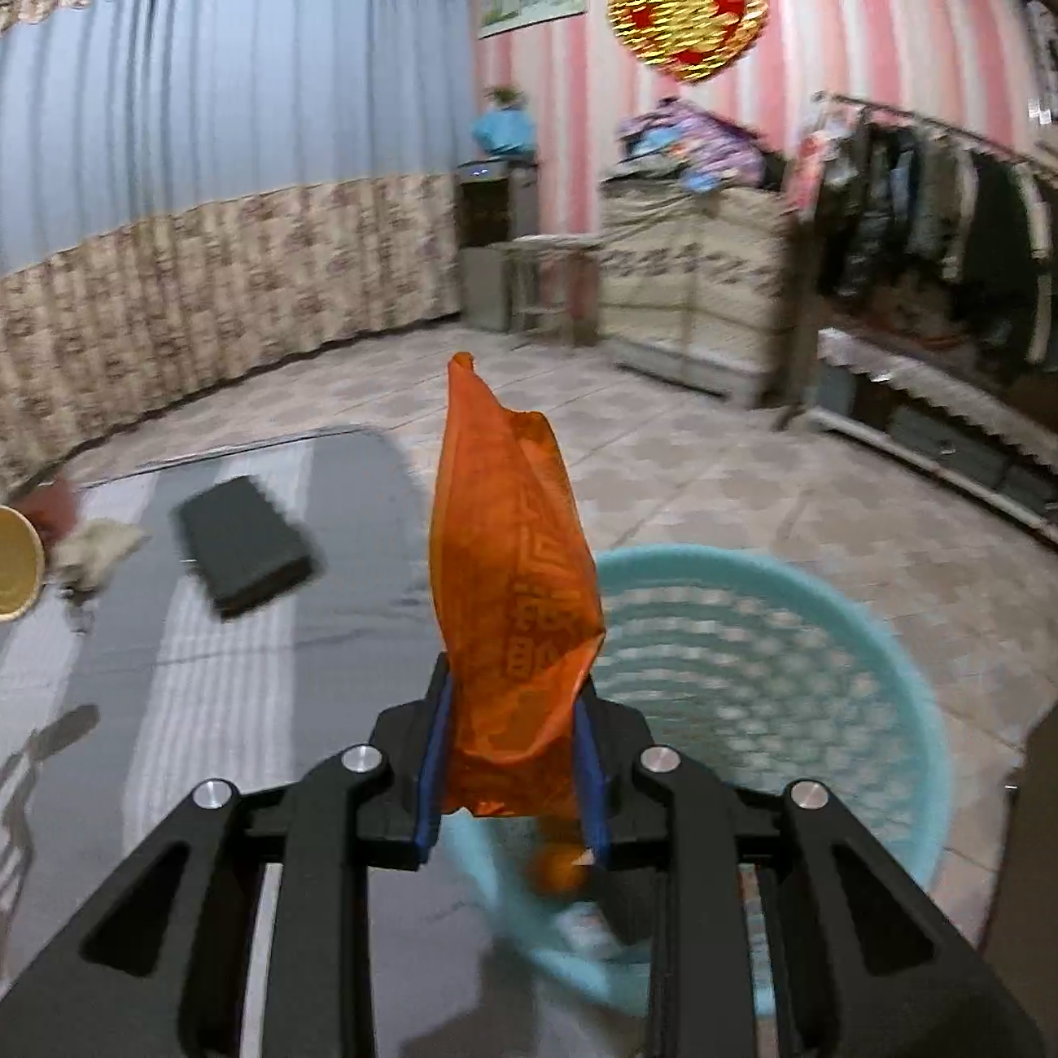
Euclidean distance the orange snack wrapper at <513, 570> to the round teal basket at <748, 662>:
26.4cm
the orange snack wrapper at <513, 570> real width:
3.4cm
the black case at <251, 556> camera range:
29.8cm
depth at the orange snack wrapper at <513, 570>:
9.8cm
